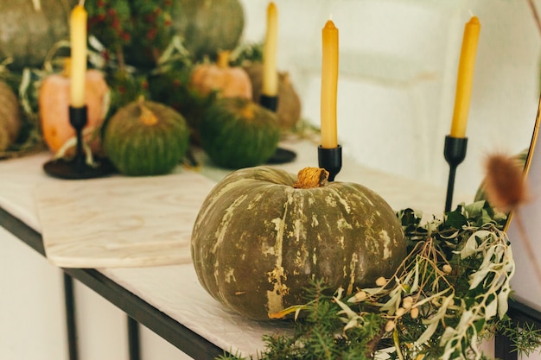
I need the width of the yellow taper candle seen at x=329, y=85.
2 centimetres
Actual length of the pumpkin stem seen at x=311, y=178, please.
4 centimetres
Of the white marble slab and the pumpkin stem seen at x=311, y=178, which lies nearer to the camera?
The pumpkin stem
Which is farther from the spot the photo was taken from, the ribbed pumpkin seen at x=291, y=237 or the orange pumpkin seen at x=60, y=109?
The orange pumpkin
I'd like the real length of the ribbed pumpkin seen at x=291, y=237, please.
25 centimetres
